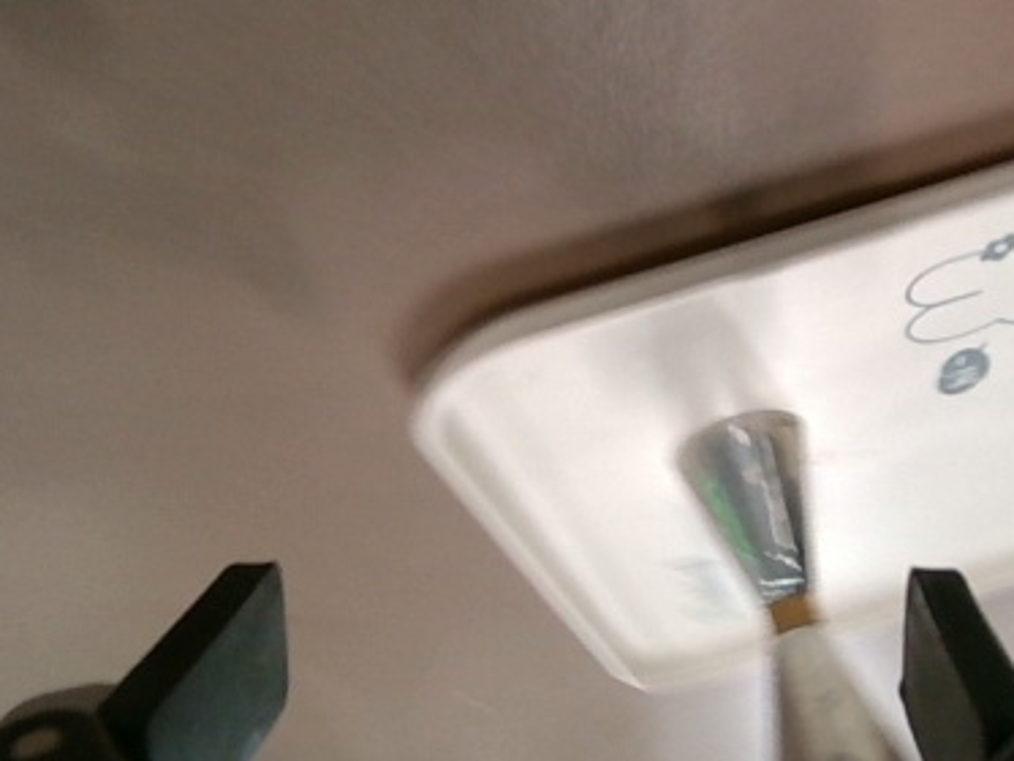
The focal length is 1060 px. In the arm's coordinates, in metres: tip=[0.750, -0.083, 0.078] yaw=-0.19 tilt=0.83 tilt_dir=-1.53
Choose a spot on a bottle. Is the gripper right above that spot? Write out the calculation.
Bottle: at (746, 504)
Where the gripper would land: (508, 243)
Gap right in the image ~ 0.050 m
Gap up in the image ~ -0.115 m
Image right, in the arm's axes = (cos(yaw), sin(yaw)) = (cos(-0.19), sin(-0.19)) = (0.982, -0.189)
Image up, in the arm's axes = (-sin(yaw), cos(yaw)) = (0.189, 0.982)
Move = gap right * image right + gap up * image up = 0.050 * (0.982, -0.189) + (-0.115) * (0.189, 0.982) = (0.027, -0.122) m
New position = tip + move = (0.750, -0.083) + (0.027, -0.122) = (0.777, -0.205) m
Distance to move = sqrt(0.027**2 + (-0.122)**2) = 0.125 m
Lined up (within 0.02 m)? 0.125 >= 0.02, so no
